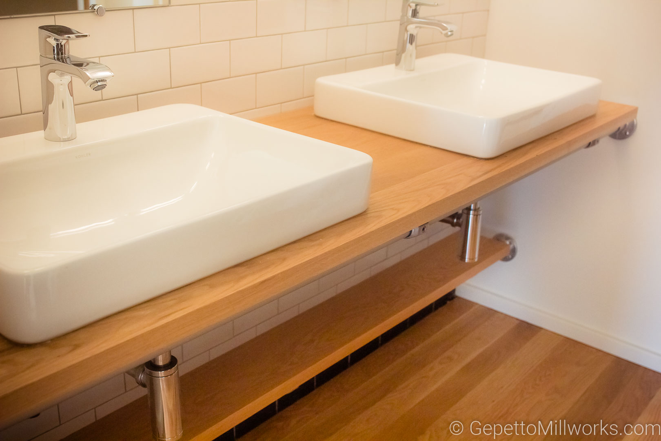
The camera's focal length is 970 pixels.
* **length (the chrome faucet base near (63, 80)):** 0.2 m
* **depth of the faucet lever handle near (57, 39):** 1.5 m
